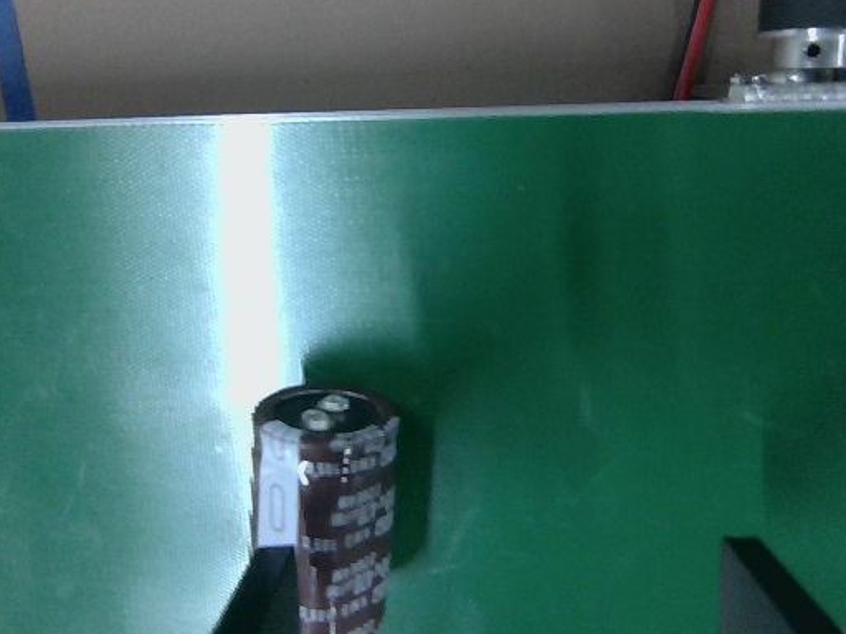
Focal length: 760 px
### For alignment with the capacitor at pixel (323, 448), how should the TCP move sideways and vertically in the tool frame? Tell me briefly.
Just 36 mm left and 27 mm up.

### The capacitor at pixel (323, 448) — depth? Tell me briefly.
Roughly 150 mm from the viewpoint.

